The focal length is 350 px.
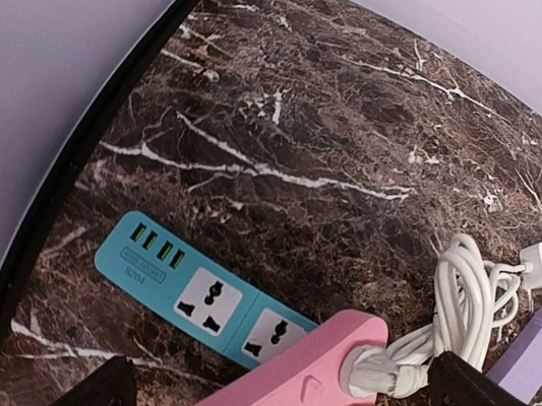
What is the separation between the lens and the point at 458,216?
0.328 metres

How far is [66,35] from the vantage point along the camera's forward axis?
221mm

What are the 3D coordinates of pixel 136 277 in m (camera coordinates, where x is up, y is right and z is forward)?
(-0.047, -0.085, 0.206)

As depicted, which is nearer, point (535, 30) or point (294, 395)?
point (294, 395)

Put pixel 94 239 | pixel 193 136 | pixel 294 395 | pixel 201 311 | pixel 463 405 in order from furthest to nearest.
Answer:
pixel 193 136 > pixel 94 239 > pixel 201 311 > pixel 294 395 > pixel 463 405

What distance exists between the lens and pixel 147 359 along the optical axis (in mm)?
215

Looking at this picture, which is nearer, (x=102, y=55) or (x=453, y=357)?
(x=453, y=357)

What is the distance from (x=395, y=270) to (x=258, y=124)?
17.7cm

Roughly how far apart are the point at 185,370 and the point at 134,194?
137 mm

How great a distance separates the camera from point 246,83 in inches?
12.76

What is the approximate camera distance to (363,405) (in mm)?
189

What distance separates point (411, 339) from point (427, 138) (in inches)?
8.70

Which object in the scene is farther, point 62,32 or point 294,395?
point 62,32

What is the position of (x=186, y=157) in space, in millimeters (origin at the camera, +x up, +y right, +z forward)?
(37, -69, 279)

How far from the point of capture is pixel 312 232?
28.1 cm

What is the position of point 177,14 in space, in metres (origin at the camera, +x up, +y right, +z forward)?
(0.214, -0.108, 0.348)

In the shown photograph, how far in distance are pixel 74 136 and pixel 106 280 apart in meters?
0.144

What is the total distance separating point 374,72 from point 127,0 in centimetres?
28.6

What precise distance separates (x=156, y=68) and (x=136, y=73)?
1.9cm

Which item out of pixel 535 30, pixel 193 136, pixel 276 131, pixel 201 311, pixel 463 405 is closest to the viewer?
pixel 463 405

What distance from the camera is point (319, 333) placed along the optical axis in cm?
20.1

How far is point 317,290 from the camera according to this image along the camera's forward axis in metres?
0.264

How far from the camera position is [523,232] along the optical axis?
1.148 feet
